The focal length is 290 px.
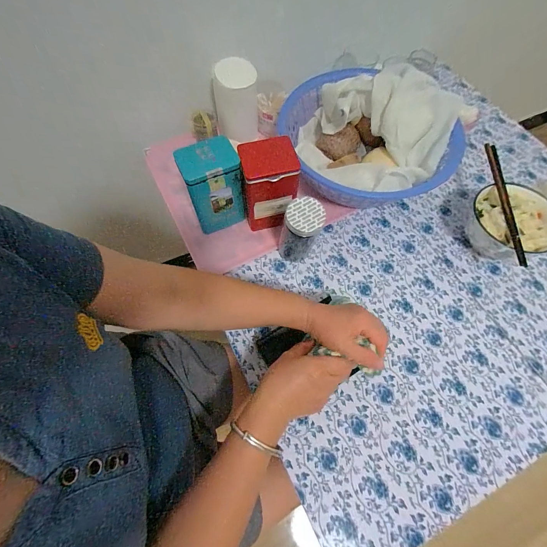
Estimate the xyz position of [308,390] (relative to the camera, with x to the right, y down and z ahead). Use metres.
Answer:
(0.038, 0.130, 0.322)

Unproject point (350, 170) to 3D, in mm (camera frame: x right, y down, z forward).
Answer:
(132, -178, 501)

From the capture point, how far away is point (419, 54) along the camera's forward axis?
63.3cm

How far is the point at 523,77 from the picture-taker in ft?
4.659

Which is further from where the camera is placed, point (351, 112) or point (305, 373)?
point (351, 112)

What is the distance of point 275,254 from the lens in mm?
512

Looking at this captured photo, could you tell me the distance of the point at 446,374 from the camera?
44.0 cm

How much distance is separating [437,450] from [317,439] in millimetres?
163

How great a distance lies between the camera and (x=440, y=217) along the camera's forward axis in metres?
0.563

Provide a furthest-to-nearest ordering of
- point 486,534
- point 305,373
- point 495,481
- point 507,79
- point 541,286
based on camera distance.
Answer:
point 507,79, point 486,534, point 541,286, point 495,481, point 305,373

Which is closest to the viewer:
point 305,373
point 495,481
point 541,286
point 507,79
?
point 305,373

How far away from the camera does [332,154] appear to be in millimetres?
570

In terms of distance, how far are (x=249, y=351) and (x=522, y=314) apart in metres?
0.455

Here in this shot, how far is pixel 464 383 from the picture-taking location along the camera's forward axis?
0.436 meters

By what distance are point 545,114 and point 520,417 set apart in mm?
1798

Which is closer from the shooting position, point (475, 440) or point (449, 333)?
point (475, 440)

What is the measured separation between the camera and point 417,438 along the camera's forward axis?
0.405m

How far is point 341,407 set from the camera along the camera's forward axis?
16.39 inches

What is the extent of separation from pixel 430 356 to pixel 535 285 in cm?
24.2

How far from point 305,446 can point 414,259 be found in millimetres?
356

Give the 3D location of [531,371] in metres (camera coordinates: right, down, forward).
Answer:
(0.394, 0.150, 0.448)

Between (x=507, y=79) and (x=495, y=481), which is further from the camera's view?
(x=507, y=79)

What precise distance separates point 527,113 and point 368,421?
6.323ft
